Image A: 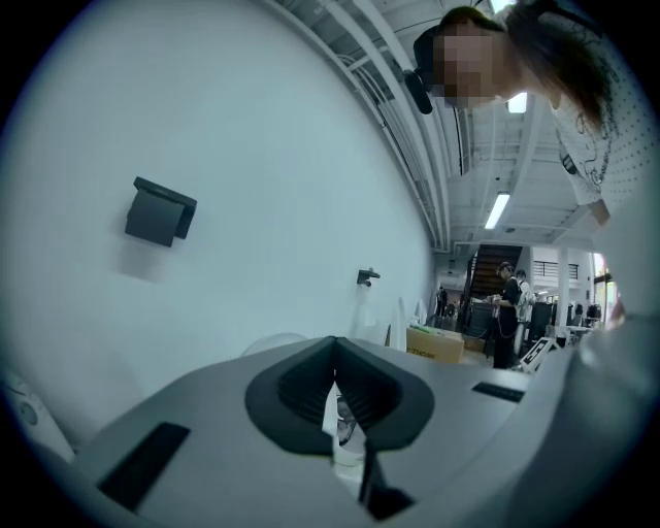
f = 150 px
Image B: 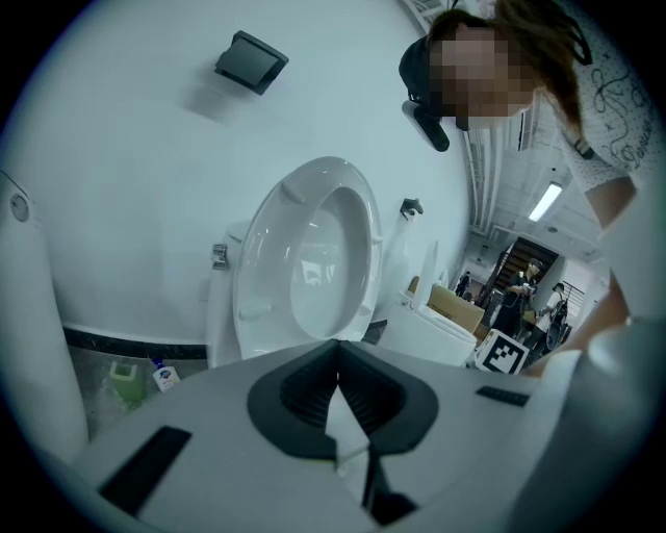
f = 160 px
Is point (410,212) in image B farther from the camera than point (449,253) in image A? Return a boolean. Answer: false
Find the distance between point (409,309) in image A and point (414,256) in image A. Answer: approx. 0.86 metres
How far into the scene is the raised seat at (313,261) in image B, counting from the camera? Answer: approx. 0.33 metres
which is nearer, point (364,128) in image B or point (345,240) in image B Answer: point (345,240) in image B
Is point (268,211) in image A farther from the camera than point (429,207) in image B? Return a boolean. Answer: false
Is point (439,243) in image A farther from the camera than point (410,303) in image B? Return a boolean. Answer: true
